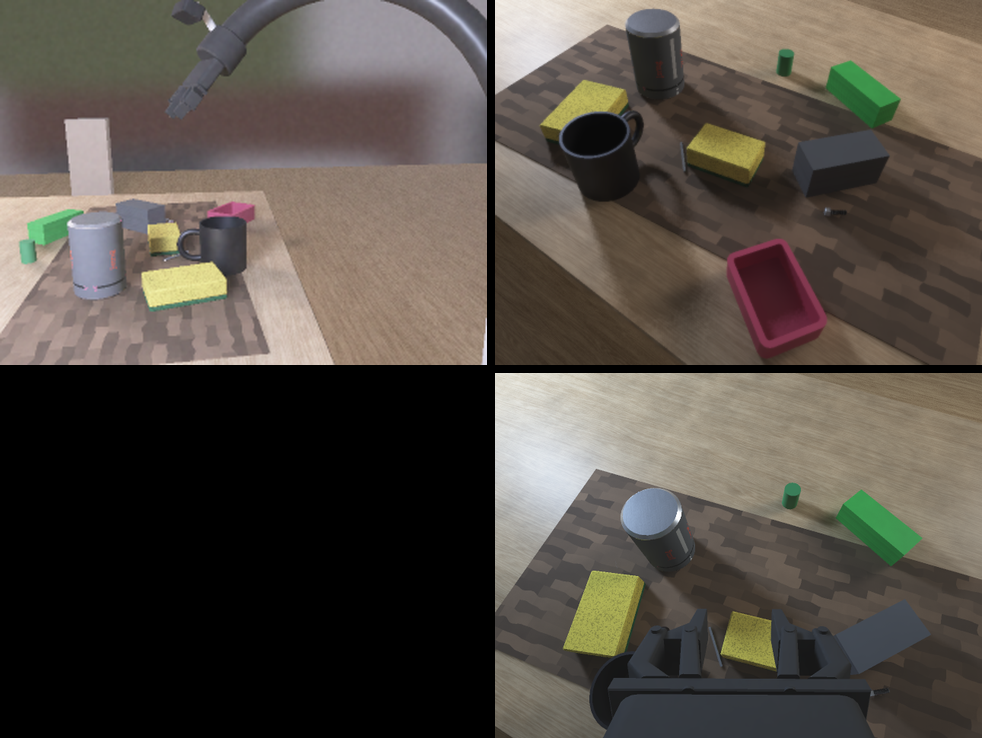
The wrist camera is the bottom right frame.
**Let me check the distance from the block at (881, 636) to the surface at (757, 565).**
Looks like 186 millimetres.

**Camera distance of the sponge at (749, 641)?**
Close to 354 millimetres.

**Please compare the block at (881, 636) and the cylinder at (791, 496) and say which is nearer to the camera.**
The block is closer to the camera.

**Tell me: the surface at (496, 377) or the bolt at (878, 691), which is nearer the camera?**
Should be the bolt at (878, 691).

**I want to know how far the can at (659, 528) is from the camera.**
Close to 335 millimetres.

**Range to the surface at (585, 730)?**
The depth is 350 millimetres.

**How far is the bolt at (878, 691) from the cylinder at (791, 496)?**
Just about 287 millimetres.

**how far the sponge at (749, 641) from the can at (659, 528)**
They're about 174 millimetres apart.

